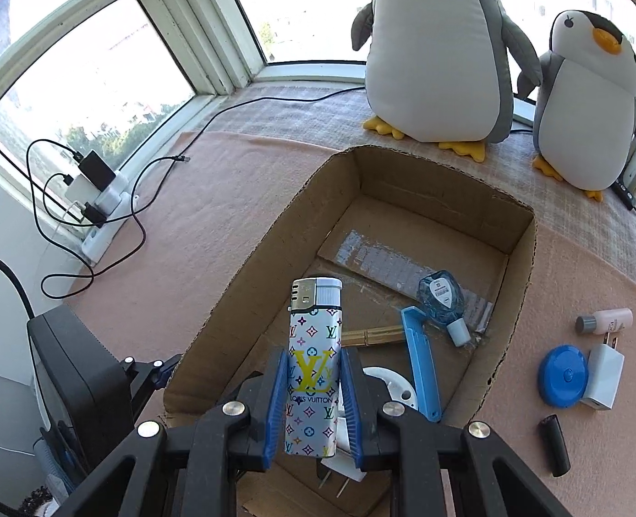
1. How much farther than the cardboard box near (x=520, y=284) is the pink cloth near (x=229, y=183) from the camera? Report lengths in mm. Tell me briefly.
Estimated 198mm.
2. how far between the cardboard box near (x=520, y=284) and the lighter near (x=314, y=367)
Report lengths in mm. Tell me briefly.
137mm or so.
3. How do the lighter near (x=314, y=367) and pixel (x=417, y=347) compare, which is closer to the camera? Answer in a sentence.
The lighter near (x=314, y=367) is nearer.
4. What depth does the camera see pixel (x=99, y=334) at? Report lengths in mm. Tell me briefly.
286mm, roughly.
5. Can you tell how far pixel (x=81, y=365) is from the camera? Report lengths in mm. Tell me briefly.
Roughly 71mm from the viewpoint.
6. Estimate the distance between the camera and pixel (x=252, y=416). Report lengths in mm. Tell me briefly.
73mm from the camera.
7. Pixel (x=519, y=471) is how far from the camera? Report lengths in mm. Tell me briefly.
Roughly 42mm.
